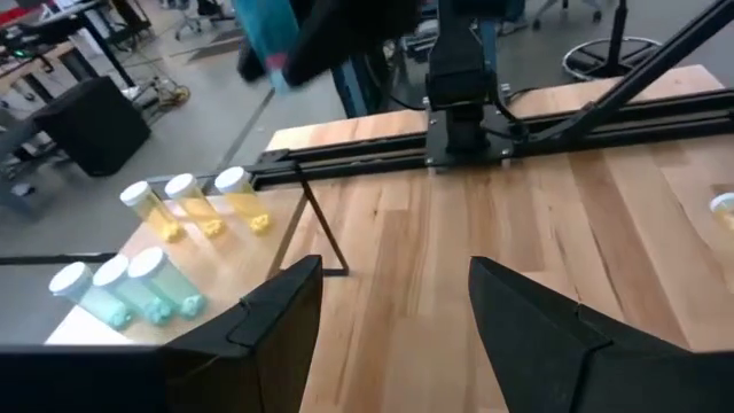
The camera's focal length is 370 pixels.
The axial distance from the jaws to the yellow bottle at pixel 233,185 is 8.0 in.
Lining my fingers up with the yellow bottle at pixel 233,185 takes a sideways move of 4.9 in left.
